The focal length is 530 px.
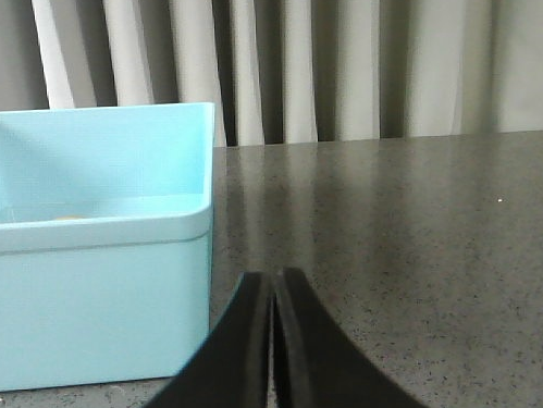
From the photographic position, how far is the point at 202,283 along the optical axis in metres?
0.288

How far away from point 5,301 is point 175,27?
51.6 cm

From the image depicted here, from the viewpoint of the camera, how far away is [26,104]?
755 mm

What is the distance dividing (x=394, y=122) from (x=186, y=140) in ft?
1.168

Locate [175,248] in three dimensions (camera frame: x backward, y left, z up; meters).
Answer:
(-0.273, 0.048, -0.022)

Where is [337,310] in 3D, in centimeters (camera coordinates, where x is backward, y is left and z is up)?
(-36.7, -4.5, -7.2)

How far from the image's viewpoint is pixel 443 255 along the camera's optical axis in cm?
43.2

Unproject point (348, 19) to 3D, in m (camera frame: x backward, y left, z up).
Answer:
(-0.703, -0.104, 0.249)

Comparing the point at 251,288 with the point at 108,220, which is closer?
the point at 251,288

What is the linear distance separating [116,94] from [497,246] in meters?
0.537

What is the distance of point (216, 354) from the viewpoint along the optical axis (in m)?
0.082

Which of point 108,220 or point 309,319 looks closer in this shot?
point 309,319

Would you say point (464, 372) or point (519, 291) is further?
point (519, 291)

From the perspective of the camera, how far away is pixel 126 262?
27.4cm

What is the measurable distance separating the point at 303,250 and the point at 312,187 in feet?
0.511

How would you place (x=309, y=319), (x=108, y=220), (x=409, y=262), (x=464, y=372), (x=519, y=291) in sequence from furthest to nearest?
(x=409, y=262) > (x=519, y=291) > (x=464, y=372) > (x=108, y=220) > (x=309, y=319)

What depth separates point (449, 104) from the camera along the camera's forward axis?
0.749m

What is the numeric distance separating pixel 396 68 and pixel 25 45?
0.518 meters

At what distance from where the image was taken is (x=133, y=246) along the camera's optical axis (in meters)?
0.270

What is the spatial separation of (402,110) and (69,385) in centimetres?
61.1

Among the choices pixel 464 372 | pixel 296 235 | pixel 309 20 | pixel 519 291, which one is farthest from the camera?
pixel 309 20

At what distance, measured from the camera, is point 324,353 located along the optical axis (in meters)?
0.081

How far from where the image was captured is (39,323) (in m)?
0.284
